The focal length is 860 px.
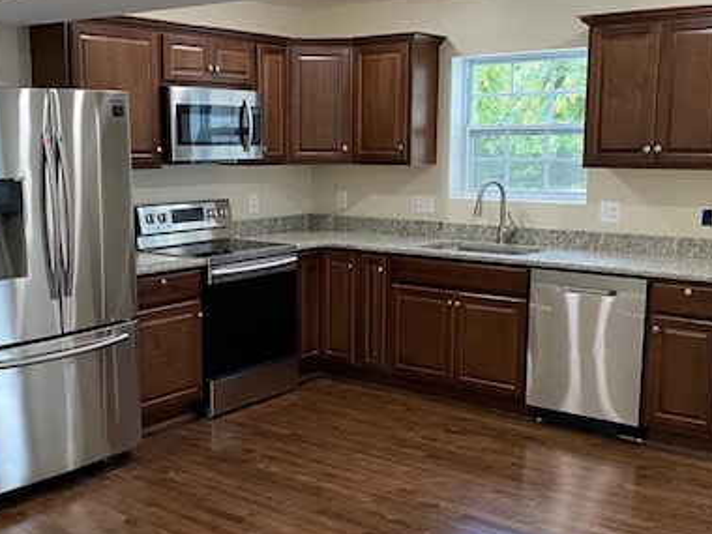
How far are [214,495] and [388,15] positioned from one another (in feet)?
11.5

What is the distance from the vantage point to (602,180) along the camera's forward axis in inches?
202

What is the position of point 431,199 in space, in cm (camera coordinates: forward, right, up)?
(584, 50, 45)

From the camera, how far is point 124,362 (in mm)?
4107

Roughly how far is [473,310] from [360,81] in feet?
5.72

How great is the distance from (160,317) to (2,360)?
1.03 metres

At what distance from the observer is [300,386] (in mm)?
5526

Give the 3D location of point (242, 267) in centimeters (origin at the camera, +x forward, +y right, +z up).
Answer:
(491, -65, 0)

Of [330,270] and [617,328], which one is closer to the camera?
[617,328]

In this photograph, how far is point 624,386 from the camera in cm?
453

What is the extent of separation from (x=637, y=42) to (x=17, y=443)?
12.0ft

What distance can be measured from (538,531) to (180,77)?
10.1 ft

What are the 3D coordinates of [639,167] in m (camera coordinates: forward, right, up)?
(4.74, 1.51, 0.53)

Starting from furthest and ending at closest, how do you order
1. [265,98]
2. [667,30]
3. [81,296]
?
1. [265,98]
2. [667,30]
3. [81,296]

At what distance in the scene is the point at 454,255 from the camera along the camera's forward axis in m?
5.03

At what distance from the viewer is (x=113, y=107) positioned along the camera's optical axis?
12.9 ft

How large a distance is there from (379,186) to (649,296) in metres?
2.23

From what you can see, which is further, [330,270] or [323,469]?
[330,270]

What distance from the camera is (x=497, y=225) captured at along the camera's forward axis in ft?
18.3

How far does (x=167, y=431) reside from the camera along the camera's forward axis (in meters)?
4.61

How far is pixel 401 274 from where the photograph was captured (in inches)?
208

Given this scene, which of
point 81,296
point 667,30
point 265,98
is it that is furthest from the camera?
point 265,98

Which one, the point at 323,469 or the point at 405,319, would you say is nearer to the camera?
the point at 323,469
